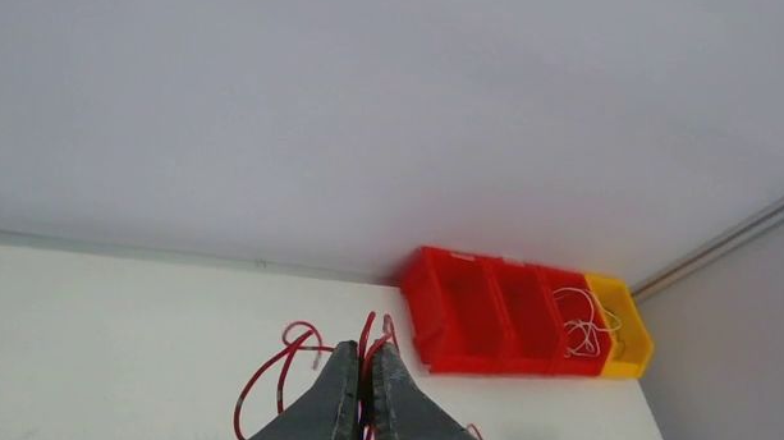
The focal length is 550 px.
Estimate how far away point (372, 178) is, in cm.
67.4
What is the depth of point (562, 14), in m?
0.526
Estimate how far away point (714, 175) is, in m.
0.815
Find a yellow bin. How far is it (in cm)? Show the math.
Pixel: (631, 342)
Edges: (614, 280), (629, 377)
Span in the image = sqrt((629 - 614)^2 + (377 - 280)^2) = 98 px
Actual span: about 18.9 cm
Depth = focal length * actual span / span in the image = 550 * 18.9 / 98 = 106.1 cm
